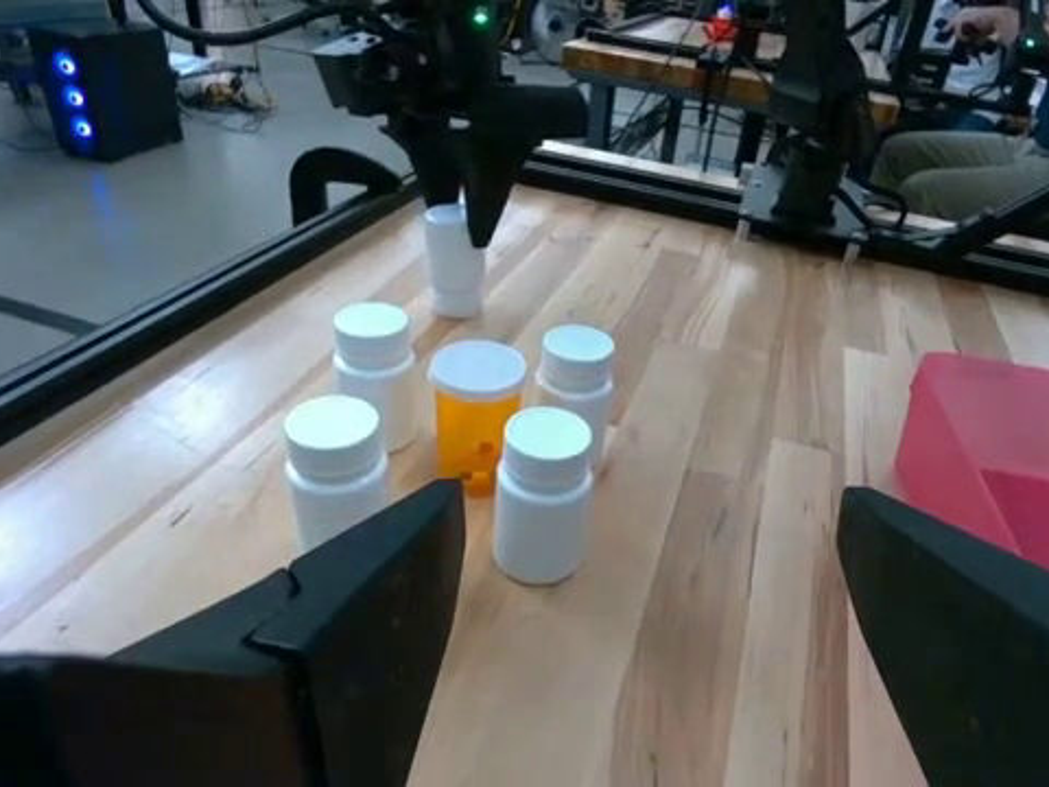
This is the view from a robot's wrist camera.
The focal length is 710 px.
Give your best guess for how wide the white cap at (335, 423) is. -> 34 millimetres.
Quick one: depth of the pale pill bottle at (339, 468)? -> 269 millimetres.
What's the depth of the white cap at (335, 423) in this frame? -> 275 millimetres.
